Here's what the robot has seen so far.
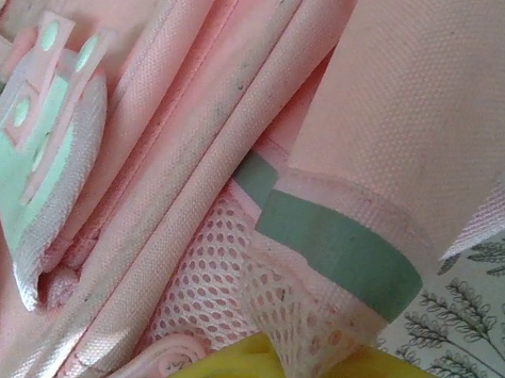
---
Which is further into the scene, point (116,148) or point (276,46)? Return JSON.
{"result": "point (116,148)"}
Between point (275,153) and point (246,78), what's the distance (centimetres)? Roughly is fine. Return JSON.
{"result_cm": 2}
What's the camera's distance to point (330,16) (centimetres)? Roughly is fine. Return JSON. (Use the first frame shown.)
{"result_cm": 9}
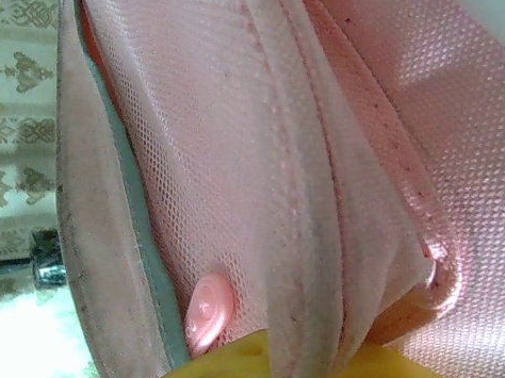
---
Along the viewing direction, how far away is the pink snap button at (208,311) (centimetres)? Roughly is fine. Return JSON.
{"result_cm": 11}
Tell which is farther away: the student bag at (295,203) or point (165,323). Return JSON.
{"result": "point (165,323)"}
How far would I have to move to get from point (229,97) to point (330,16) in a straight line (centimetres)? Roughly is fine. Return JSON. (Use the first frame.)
{"result_cm": 3}
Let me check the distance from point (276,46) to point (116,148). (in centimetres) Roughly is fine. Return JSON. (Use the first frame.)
{"result_cm": 5}
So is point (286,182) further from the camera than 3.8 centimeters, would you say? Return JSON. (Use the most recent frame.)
{"result": true}
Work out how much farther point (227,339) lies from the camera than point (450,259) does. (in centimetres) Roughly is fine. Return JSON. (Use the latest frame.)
{"result_cm": 2}
